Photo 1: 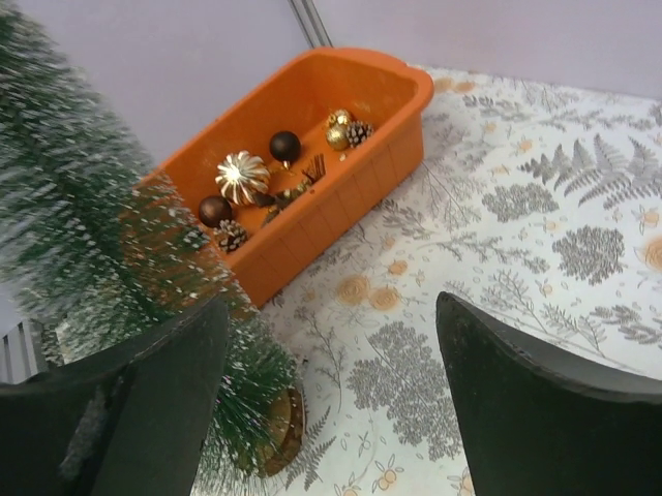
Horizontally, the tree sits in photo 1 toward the left.
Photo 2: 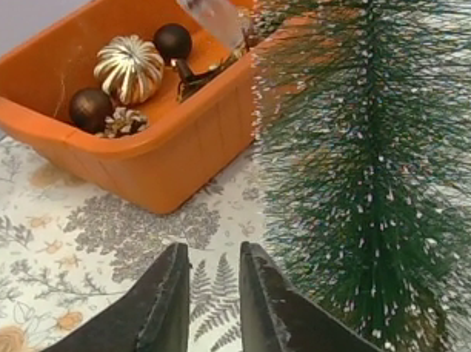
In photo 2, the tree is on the right.
